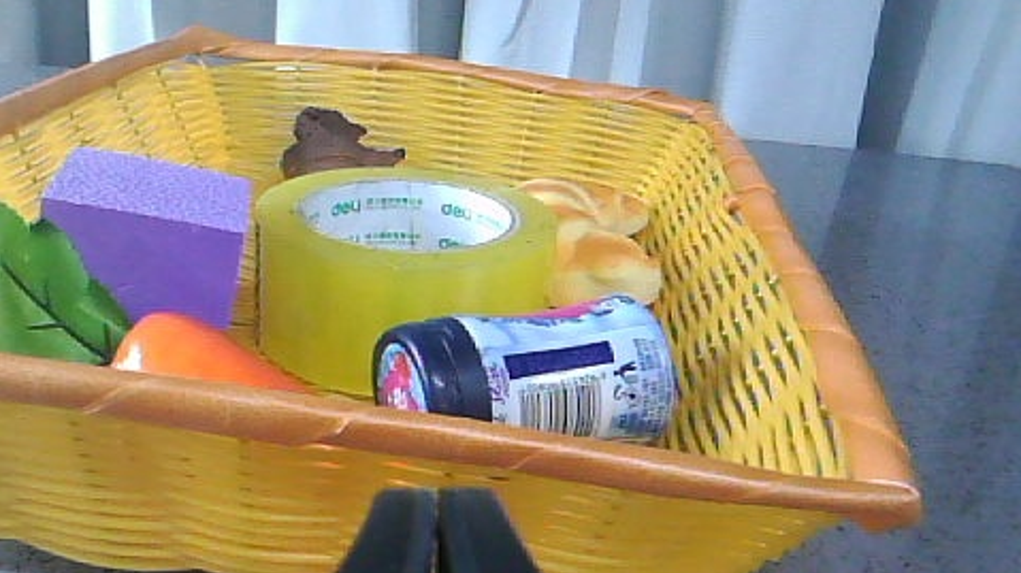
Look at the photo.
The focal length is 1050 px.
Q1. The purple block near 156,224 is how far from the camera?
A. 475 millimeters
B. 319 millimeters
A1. B. 319 millimeters

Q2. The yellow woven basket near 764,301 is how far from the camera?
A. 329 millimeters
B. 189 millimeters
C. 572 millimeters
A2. A. 329 millimeters

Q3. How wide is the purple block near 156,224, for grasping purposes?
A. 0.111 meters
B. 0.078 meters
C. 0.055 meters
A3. C. 0.055 meters

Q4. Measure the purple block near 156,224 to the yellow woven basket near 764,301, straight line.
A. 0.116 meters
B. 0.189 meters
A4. B. 0.189 meters

